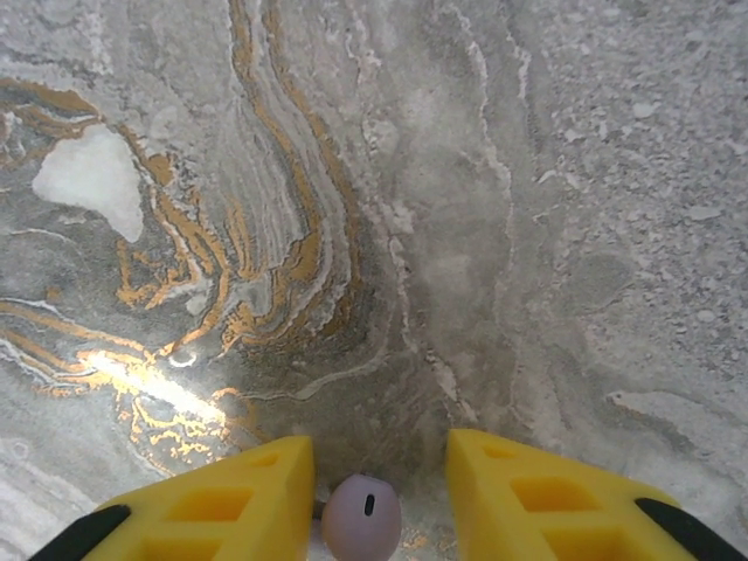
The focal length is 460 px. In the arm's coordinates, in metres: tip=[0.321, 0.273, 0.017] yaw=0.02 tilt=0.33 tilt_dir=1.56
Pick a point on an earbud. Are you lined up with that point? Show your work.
Earbud: pixel (362, 525)
Where the gripper would land: (381, 452)
Offset right in the picture ≈ -0.004 m
Offset up in the picture ≈ -0.011 m
Picture right, in the arm's axes = (cos(yaw), sin(yaw)) = (cos(0.02), sin(0.02)) = (1.000, 0.020)
Picture up, in the arm's axes = (-sin(yaw), cos(yaw)) = (-0.020, 1.000)
Move = offset right × picture right + offset up × picture up = -0.004 × (1.000, 0.020) + (-0.011) × (-0.020, 1.000) = (-0.004, -0.011) m
Goal = tip + move = (0.321, 0.273) + (-0.004, -0.011) = (0.317, 0.262) m
Length of the move = √((-0.004)² + (-0.011)²) = 0.012 m
Lined up (within 0.02 m)? 0.012 < 0.02, so yes
